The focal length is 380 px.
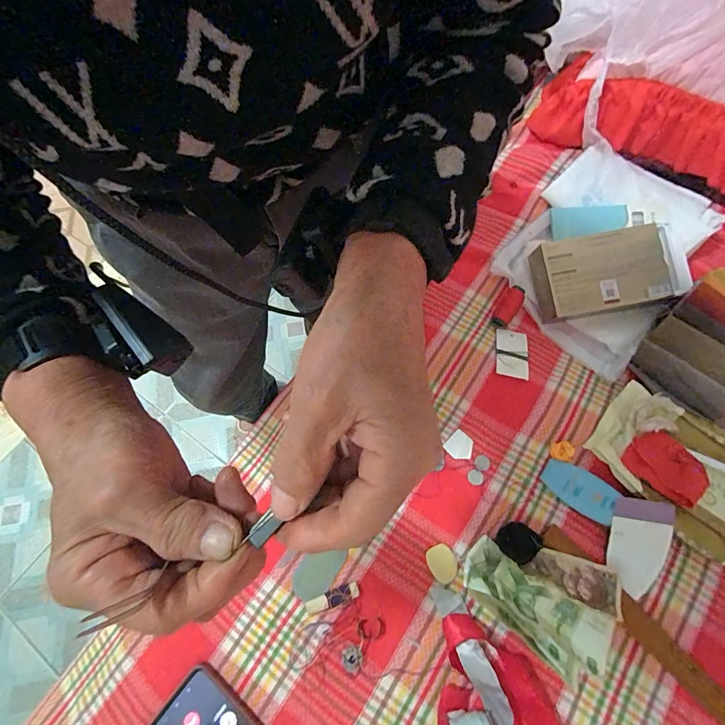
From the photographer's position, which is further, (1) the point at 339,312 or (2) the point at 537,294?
(2) the point at 537,294

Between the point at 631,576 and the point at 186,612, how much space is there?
467 millimetres

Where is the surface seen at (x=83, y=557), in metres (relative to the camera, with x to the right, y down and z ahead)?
(-0.122, 0.085, 0.168)

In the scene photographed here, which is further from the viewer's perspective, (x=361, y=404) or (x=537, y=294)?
(x=537, y=294)

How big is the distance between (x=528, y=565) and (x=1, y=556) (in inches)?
53.08

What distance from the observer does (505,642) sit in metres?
0.397

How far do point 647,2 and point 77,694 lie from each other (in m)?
1.047

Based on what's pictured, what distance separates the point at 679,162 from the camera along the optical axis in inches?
21.60

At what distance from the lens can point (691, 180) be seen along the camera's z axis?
550 millimetres

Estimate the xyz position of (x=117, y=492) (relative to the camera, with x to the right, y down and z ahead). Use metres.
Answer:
(-0.108, 0.057, 0.169)

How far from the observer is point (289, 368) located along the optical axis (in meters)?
1.212

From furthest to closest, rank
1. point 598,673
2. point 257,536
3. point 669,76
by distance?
point 669,76
point 598,673
point 257,536

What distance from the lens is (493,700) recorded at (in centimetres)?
37.3

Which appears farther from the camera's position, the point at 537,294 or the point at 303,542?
the point at 537,294

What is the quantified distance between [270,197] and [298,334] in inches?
37.98

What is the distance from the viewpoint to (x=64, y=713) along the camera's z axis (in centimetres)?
41.0

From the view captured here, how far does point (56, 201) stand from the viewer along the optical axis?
25.6 cm

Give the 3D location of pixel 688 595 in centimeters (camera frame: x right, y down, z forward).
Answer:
(35.1, 25.0, 41.2)

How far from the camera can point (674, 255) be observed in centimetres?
51.3

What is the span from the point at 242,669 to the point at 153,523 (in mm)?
332

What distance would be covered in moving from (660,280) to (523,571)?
39.8 cm

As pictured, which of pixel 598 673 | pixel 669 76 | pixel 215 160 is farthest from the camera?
pixel 669 76

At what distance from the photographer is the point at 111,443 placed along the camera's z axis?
0.615 ft
